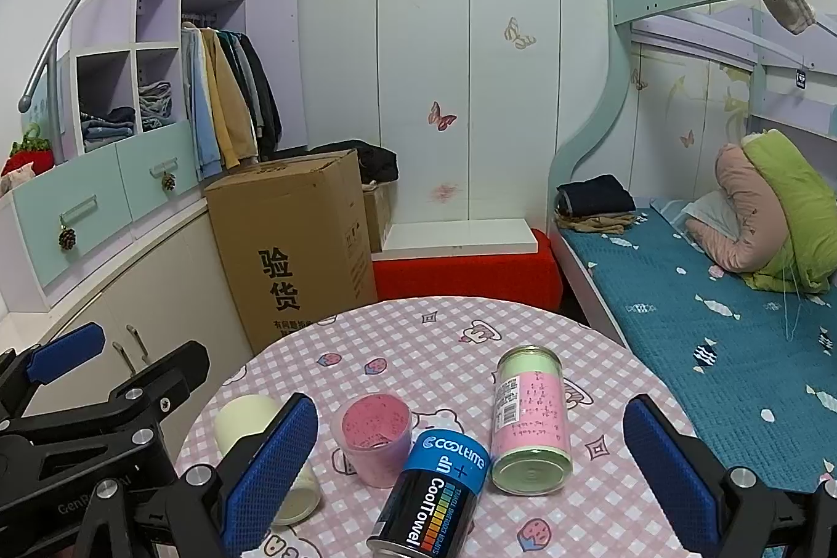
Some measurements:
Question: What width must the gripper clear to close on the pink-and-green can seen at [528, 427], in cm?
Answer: About 6.5 cm.

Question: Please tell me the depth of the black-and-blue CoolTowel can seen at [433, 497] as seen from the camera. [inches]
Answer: About 9.3 in.

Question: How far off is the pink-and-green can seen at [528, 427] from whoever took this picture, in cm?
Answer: About 28.7 cm.

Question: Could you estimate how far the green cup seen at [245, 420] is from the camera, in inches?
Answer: About 10.8 in.

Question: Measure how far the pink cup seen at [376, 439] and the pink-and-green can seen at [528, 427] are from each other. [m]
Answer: About 0.120 m.

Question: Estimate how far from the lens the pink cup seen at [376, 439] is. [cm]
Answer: About 27.6 cm.

